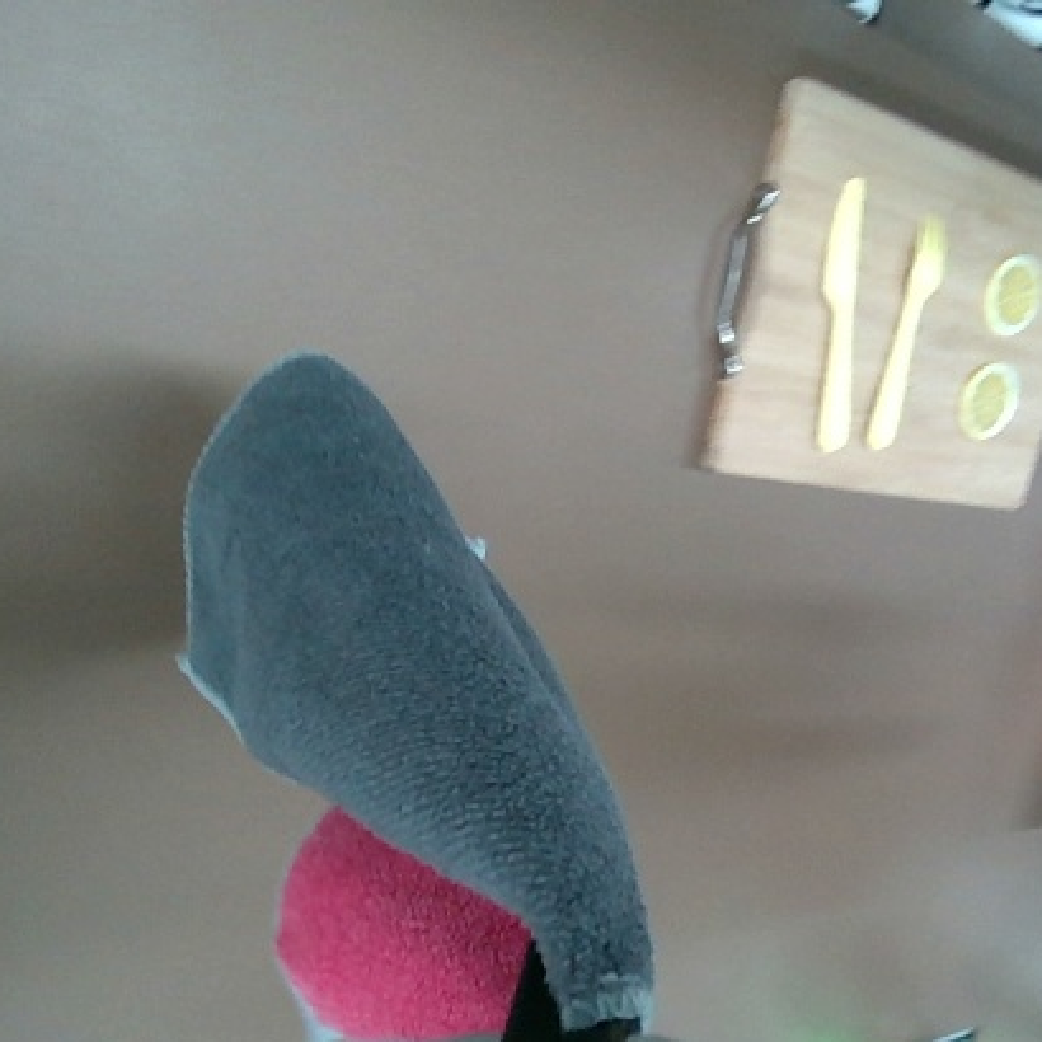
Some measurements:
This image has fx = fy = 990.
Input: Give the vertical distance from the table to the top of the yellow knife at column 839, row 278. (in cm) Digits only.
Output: 1.9
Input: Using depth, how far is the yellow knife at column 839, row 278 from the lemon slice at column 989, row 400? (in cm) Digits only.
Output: 19.4
